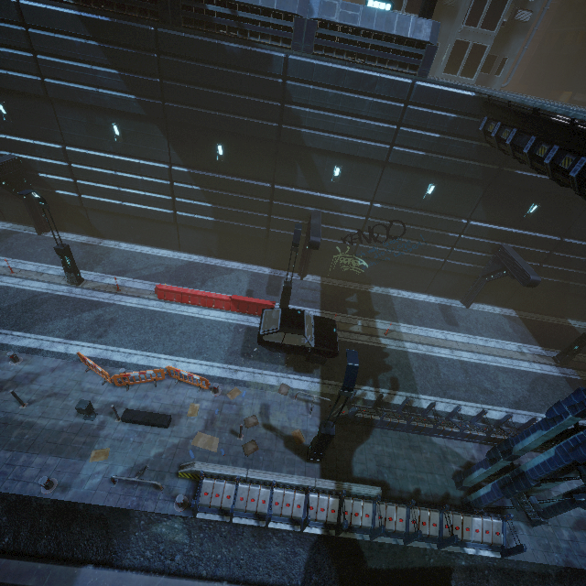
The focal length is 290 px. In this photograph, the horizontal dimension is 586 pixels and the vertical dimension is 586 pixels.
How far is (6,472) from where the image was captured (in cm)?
984

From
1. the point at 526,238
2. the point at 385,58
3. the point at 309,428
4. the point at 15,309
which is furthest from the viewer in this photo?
the point at 526,238

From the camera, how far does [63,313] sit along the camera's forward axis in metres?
15.2

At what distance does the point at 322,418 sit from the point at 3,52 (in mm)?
22891

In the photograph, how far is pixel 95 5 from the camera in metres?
13.1

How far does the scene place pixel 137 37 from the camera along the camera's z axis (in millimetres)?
13281

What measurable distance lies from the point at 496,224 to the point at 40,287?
88.0 ft

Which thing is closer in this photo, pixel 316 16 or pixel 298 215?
pixel 316 16

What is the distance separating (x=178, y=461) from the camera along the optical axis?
10.9 m

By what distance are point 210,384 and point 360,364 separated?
7.77 m

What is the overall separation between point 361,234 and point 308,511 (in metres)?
15.0

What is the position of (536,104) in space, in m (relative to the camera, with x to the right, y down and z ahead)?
(8.30, -6.42, 10.00)

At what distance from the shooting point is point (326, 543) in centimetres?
1002

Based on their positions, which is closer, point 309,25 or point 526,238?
point 309,25

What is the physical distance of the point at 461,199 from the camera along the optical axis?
1705 centimetres

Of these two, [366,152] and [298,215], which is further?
[298,215]

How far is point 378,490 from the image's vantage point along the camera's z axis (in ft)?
34.2

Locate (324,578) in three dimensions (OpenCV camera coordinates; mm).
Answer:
(1057, 9544, 9805)

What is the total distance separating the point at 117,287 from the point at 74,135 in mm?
8763

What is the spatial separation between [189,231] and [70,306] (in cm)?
806

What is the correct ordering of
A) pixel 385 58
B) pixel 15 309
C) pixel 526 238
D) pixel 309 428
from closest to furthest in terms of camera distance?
1. pixel 309 428
2. pixel 385 58
3. pixel 15 309
4. pixel 526 238

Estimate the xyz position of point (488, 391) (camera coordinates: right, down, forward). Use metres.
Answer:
(10.45, 5.26, 15.66)

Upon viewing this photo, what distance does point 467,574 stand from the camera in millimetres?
10242
